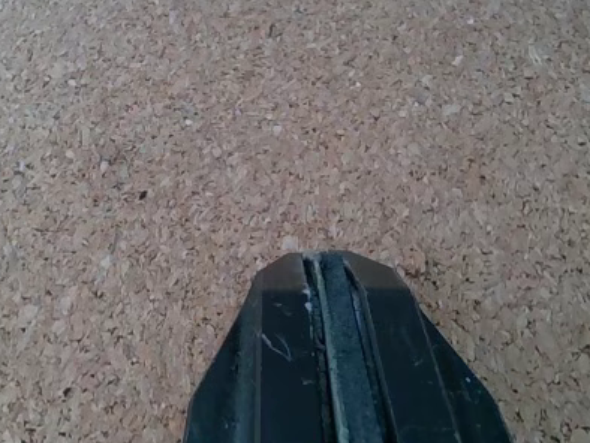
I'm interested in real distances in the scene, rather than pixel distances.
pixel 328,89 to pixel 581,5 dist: 2.4 in.
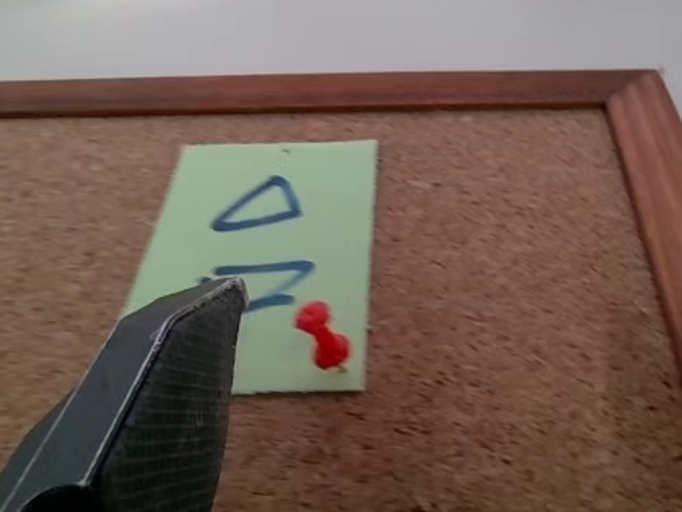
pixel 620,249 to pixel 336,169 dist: 3.1 in.
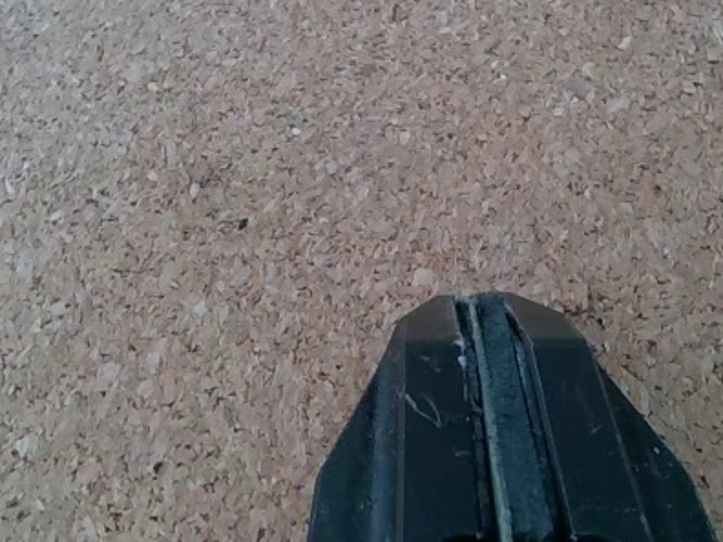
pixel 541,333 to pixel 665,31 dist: 2.8 in.
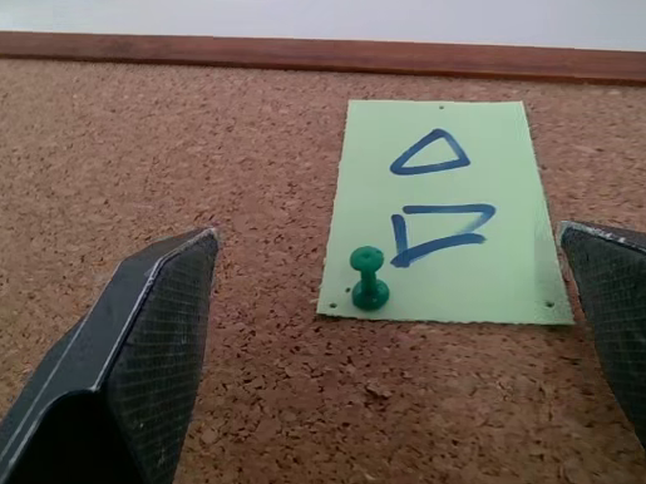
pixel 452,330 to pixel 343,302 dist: 1.0 in.
